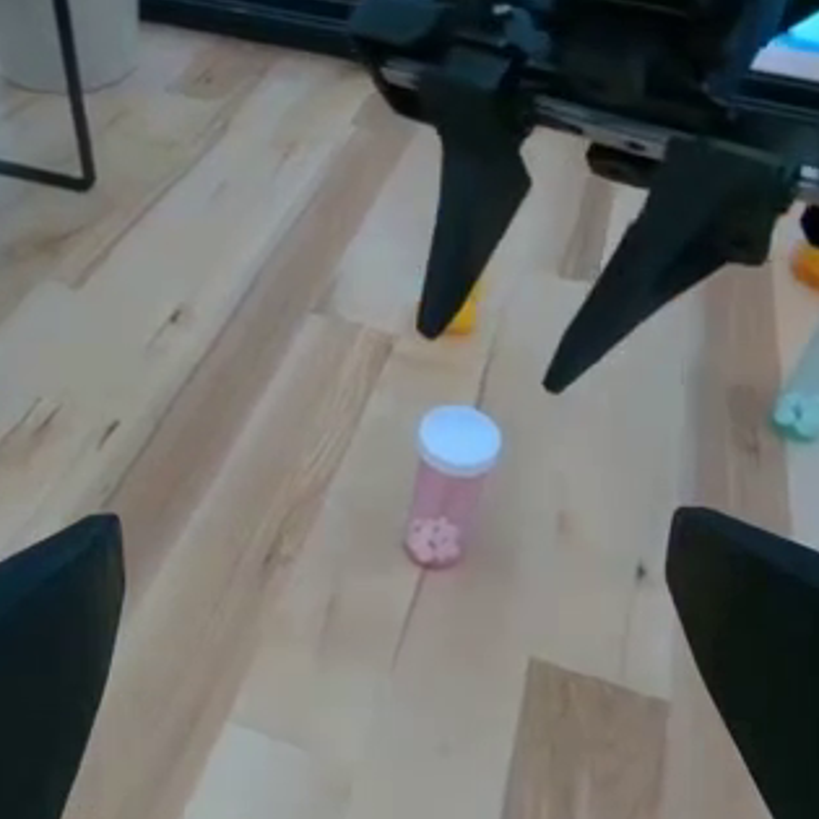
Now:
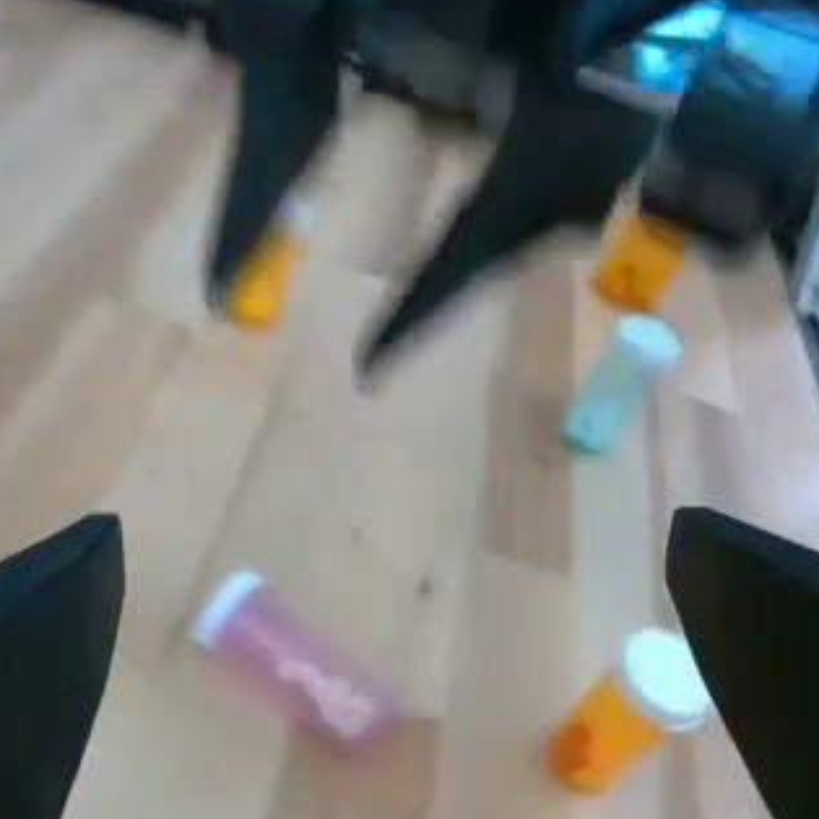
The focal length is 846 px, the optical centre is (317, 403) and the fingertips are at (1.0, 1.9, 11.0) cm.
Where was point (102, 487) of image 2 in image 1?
[327, 486]
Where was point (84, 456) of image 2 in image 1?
[309, 459]
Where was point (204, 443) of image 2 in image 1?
[414, 443]
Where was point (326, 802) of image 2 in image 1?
[560, 772]
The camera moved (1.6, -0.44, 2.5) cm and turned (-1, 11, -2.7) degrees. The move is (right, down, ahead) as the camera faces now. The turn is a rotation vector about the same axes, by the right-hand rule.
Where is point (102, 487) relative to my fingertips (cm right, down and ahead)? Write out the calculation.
In image 1: (327, 486)
Lens distortion: small
With the camera's turn undone = (327, 486) rotated by (1, -11, 2.7) degrees = (159, 469)
Disparity in x = 159 - 102 = 57 px
Pixels from centre = 159 - 317 = -158 px
Depth = (focal length * move right - pixels from centre * move ahead) / disparity = (846 * 1.6 - (-158) * 2.5) / 57 = (1353.6 - (-395)) / 57 = 1748.6 / 57 = 30.7 cm
Right of the camera = (x - centre x) * depth / focal length = (102 - 317) * 30.7 / 846 = -7.8 cm
Down from the camera = (y - centre y) * depth / focal length = (487 - 403) * 30.7 / 846 = 3.0 cm
From the fingertips = (right, down, depth) - fingertips = (-7.8, 3.0, 30.7) - (1.0, 1.9, 11.0) = (-8.8, 1.1, 19.7) cm
Between the fingers? no
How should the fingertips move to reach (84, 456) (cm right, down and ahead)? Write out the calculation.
In image 1: (309, 459)
Lens distortion: small
With the camera's turn undone = (309, 459) rotated by (1, -11, 2.7) degrees = (142, 441)
Disparity in x = 142 - 84 = 58 px
Pixels from centre = 142 - 317 = -175 px
Depth = (focal length * move right - pixels from centre * move ahead) / disparity = (846 * 1.6 - (-175) * 2.5) / 58 = (1353.6 - (-437.5)) / 58 = 1791.1 / 58 = 30.9 cm
Right of the camera = (x - centre x) * depth / focal length = (84 - 317) * 30.9 / 846 = -8.5 cm
Down from the camera = (y - centre y) * depth / focal length = (456 - 403) * 30.9 / 846 = 1.9 cm
From the fingertips = (right, down, depth) - fingertips = (-8.5, 1.9, 30.9) - (1.0, 1.9, 11.0) = (-9.5, 0.0, 19.9) cm
Between the fingers? no
